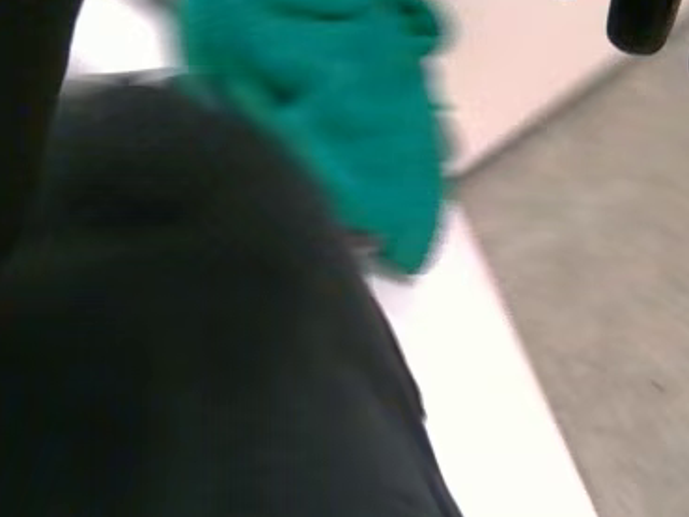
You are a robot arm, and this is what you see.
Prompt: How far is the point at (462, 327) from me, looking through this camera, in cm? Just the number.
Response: 60.3

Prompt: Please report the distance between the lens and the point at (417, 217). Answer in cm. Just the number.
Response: 48.9

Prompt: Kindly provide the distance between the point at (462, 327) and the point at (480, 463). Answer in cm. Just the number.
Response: 15.6

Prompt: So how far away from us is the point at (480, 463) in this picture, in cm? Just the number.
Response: 46.6

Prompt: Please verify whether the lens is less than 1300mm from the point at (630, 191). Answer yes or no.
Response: Yes.

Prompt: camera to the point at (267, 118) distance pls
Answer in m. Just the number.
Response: 0.420

